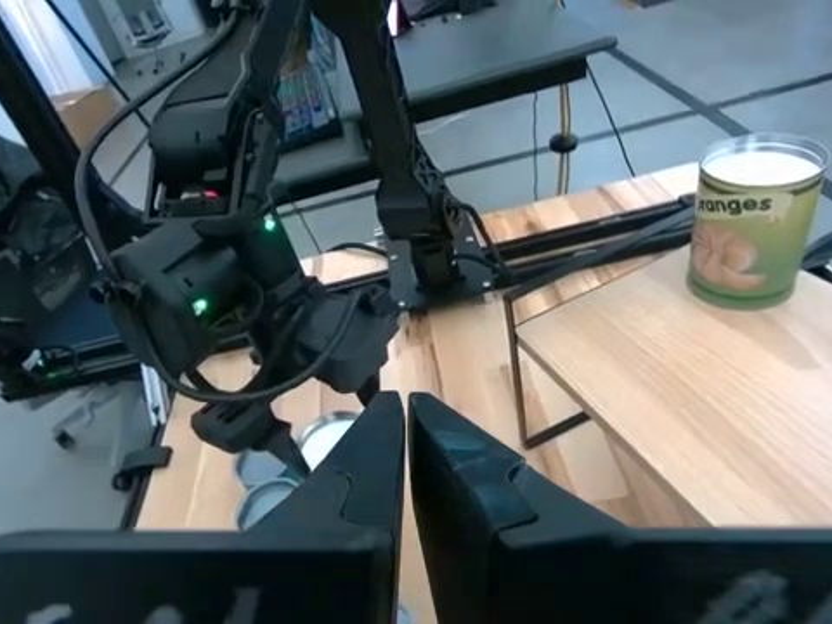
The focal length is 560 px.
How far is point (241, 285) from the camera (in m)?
0.359
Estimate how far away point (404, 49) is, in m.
1.113
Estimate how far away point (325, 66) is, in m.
1.305
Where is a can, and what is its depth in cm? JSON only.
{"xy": [763, 170], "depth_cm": 34.6}
